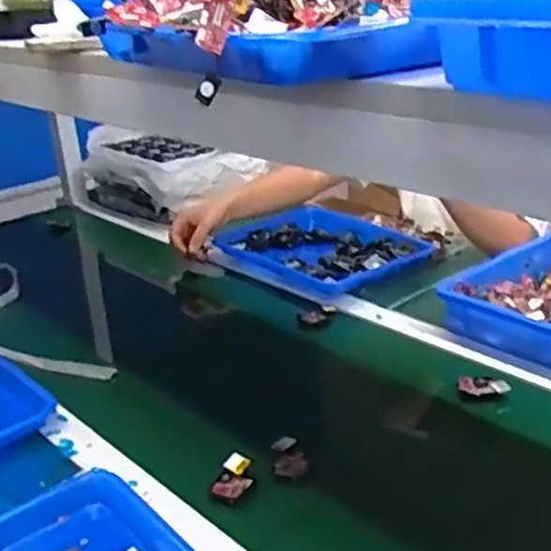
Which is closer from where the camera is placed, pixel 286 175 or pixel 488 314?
pixel 488 314

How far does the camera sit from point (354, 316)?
1.044 metres

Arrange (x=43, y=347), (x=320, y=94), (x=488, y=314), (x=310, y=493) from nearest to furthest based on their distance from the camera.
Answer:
1. (x=320, y=94)
2. (x=310, y=493)
3. (x=488, y=314)
4. (x=43, y=347)

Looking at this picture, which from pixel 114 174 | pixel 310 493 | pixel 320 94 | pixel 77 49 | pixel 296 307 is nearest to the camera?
pixel 320 94

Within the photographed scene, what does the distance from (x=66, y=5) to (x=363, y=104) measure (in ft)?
1.282

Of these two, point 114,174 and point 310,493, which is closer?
point 310,493

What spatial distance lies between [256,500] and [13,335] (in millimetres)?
549

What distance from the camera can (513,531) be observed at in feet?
2.467

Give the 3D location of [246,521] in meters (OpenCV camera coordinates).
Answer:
(-0.026, 0.229, 0.699)

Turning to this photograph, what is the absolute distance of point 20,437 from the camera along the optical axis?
81.8 centimetres

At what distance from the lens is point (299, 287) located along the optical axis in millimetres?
1076

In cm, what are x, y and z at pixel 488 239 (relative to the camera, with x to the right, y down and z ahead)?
(32.0, -5.4, 108.2)

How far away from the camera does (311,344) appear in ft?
3.407

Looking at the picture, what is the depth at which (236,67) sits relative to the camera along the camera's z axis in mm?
356

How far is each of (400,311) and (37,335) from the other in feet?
1.849

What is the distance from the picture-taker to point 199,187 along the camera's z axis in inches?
55.58

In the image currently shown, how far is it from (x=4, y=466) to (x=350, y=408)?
0.490 metres

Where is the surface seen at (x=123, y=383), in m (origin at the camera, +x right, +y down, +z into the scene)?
(-0.188, 0.134, 0.941)

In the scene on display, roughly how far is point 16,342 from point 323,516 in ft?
1.981

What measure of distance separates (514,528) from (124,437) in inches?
17.80

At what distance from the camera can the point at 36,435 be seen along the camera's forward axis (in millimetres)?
826

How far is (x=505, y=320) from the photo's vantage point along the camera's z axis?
890 mm

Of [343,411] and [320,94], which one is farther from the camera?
[343,411]
